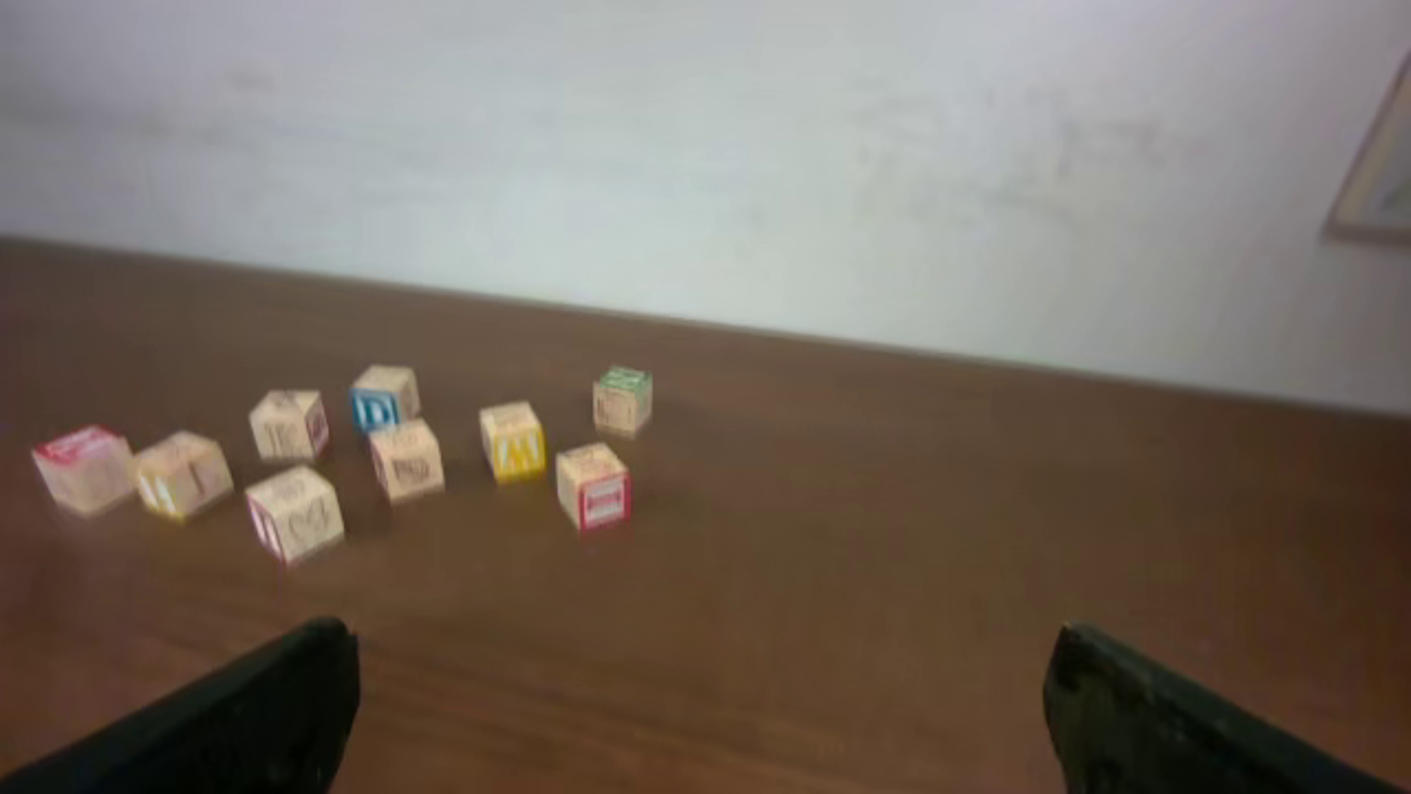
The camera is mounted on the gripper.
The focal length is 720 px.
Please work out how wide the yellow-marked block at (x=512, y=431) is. about 3.2 cm
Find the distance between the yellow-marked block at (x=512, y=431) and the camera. about 41.1 cm
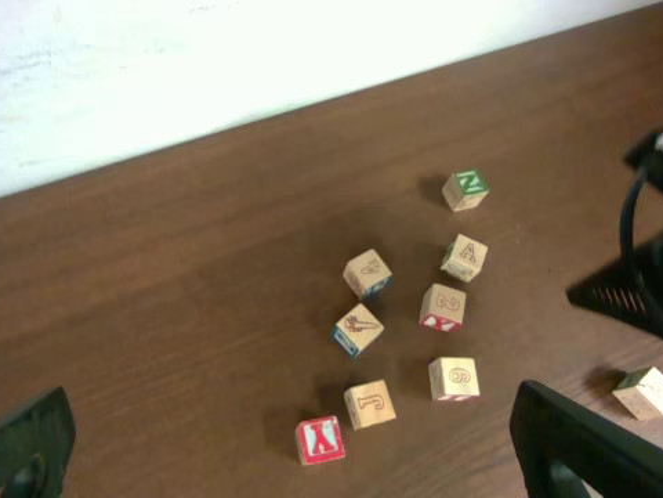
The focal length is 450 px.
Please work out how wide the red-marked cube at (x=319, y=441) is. about 3.3 cm
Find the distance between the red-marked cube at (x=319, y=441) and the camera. about 33.8 cm
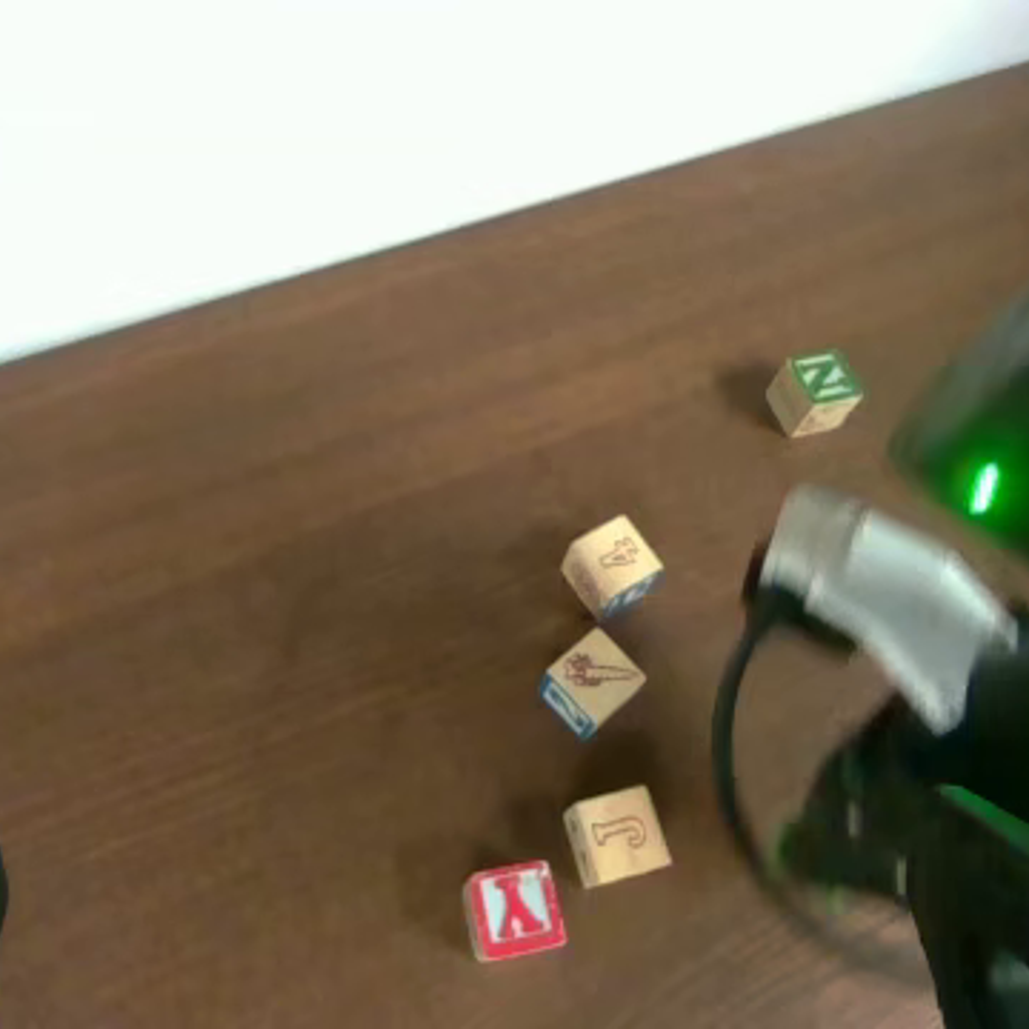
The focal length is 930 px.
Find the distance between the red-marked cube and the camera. about 33.8 cm
